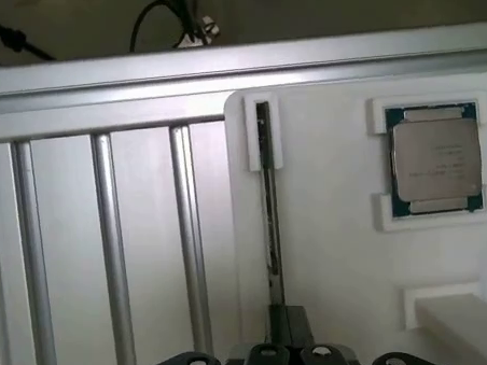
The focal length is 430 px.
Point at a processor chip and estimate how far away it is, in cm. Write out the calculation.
Position in the image: (435, 165)
Edge pixels: (431, 106), (438, 213)
Span in the image = sqrt((438 - 431)^2 + (213 - 106)^2) = 107 px
Real span: about 5.1 cm
Distance from the camera = focal length * real span / span in the image = 430 * 5.1 / 107 = 20.5 cm
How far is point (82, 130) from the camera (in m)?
0.213
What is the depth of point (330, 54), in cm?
22.0
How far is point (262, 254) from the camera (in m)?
0.210
